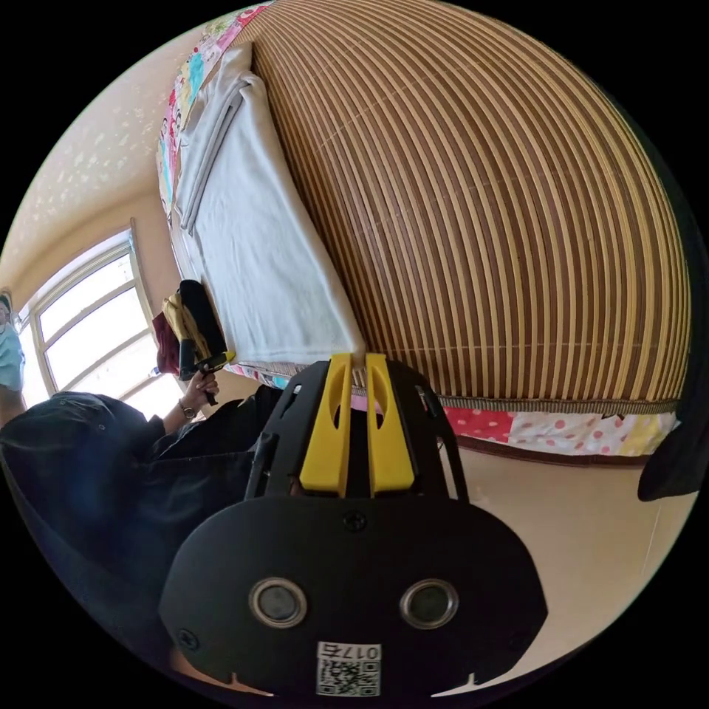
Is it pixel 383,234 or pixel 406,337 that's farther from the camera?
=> Pixel 406,337.
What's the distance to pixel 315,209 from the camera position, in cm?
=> 13.5 cm.
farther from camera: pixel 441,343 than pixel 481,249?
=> Yes.
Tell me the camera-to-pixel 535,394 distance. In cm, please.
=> 9.4 cm.
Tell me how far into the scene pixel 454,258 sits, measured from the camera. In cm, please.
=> 9.3 cm.
